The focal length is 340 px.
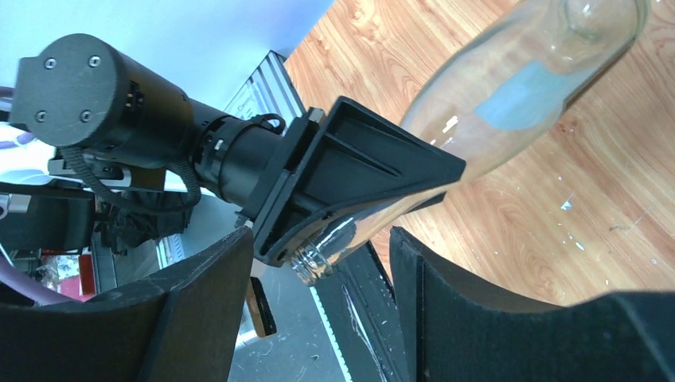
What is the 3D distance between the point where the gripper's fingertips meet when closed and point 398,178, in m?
0.06

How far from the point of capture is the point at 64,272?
2.60m

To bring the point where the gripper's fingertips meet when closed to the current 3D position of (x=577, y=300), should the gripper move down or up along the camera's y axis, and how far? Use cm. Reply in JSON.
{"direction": "down", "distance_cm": 9.0}

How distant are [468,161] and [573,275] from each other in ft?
0.74

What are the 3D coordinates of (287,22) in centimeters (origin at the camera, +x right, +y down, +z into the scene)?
(-8.9, -31.9, 65.3)

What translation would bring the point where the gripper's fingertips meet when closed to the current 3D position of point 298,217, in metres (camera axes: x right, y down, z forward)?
(-0.014, -0.004, 0.036)

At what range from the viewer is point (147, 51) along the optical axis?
58.9 cm

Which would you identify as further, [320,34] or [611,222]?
[320,34]

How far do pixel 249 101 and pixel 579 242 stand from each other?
2.015ft

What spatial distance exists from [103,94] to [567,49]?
258 millimetres

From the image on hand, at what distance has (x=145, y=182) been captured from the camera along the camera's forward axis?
25.5 centimetres

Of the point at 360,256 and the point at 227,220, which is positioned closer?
the point at 360,256

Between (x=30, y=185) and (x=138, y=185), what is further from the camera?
(x=30, y=185)

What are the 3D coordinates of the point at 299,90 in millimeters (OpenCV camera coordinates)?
(-63, -181, 627)

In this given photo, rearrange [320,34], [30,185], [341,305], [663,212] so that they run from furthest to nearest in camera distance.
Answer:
[320,34] > [341,305] > [30,185] > [663,212]

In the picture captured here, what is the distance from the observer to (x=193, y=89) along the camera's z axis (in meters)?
0.69

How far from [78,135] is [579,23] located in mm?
280

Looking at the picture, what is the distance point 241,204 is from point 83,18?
499 millimetres

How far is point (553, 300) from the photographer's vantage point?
13.59 inches

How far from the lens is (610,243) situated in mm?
322

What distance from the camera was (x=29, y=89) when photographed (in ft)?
0.55

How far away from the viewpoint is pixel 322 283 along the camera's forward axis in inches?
20.99

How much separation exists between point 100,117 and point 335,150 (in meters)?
0.12

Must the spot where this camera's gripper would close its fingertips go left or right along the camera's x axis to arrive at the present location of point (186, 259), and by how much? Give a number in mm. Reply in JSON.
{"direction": "left", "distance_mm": 38}

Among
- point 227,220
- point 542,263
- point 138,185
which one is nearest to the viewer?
point 138,185

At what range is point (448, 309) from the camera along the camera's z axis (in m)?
0.07

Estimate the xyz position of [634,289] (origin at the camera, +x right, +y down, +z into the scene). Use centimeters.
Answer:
(27.3, 9.1, 30.8)
